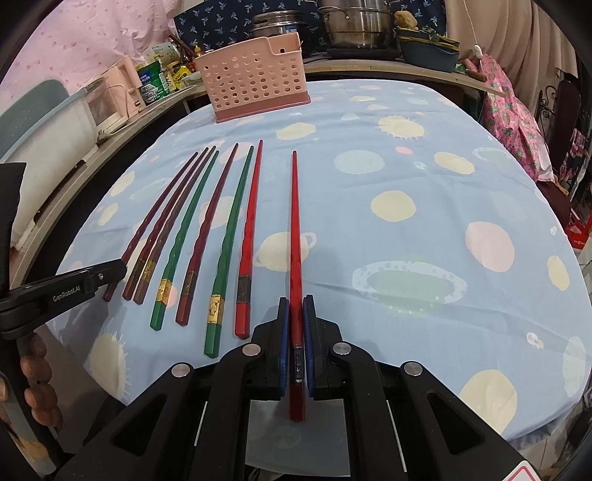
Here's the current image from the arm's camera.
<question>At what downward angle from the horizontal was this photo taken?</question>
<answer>Approx. 49 degrees</answer>
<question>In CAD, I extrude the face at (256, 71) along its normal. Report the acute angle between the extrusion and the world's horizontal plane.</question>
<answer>Approx. 1 degree</answer>
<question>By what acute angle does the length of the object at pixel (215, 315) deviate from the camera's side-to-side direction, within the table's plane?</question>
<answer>Approx. 86 degrees</answer>
